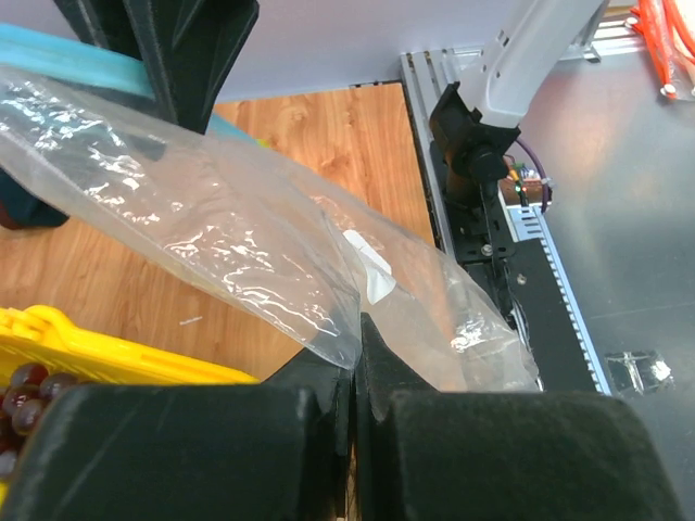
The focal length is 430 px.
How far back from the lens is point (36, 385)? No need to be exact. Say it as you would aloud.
twenty-six centimetres
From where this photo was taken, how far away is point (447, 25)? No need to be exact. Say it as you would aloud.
sixty-eight centimetres
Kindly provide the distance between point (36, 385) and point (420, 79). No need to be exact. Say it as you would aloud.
sixty-four centimetres
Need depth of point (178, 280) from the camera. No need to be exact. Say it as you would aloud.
fifty-two centimetres
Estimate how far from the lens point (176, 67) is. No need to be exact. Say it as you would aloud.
fifteen centimetres
